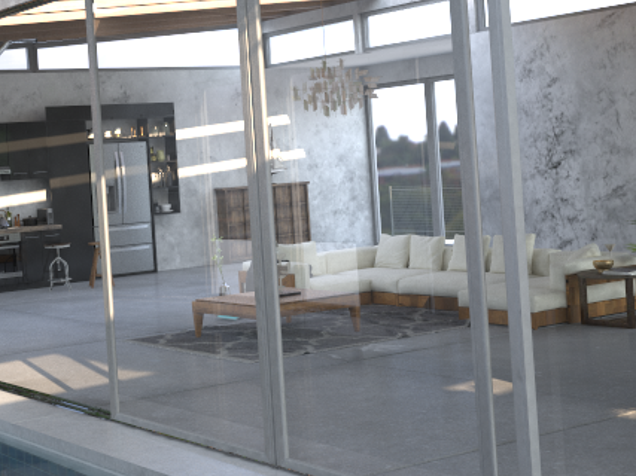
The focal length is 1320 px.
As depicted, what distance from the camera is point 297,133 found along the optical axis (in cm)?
639

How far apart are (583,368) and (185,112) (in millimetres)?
2983

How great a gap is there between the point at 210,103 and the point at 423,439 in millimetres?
2244

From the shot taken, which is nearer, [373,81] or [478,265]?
[478,265]

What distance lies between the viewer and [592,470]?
16.9 ft

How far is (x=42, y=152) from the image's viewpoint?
18.3m

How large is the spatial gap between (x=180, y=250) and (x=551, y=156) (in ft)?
9.30

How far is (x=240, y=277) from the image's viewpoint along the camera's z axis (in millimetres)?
6926

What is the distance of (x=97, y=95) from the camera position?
319 inches

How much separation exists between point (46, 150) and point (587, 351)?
1413cm

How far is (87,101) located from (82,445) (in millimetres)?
12010

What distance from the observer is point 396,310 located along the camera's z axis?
5.89 meters

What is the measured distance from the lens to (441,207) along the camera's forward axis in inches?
220

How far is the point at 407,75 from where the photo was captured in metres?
5.69

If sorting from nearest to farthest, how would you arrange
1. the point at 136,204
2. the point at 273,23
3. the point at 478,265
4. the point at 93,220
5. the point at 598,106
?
the point at 598,106, the point at 478,265, the point at 273,23, the point at 136,204, the point at 93,220

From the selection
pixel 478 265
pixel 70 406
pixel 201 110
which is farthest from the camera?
pixel 70 406

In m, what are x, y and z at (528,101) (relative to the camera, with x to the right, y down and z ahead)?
(0.83, -0.54, 5.24)

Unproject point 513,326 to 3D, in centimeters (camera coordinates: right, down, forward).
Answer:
(77, 35, 530)

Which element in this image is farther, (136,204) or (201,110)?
(136,204)

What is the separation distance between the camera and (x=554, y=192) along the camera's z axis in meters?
5.17

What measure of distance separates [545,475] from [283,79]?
230 cm

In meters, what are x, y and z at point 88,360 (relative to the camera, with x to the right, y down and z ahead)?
(-1.89, 1.01, 10.92)

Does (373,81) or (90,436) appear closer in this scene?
(373,81)
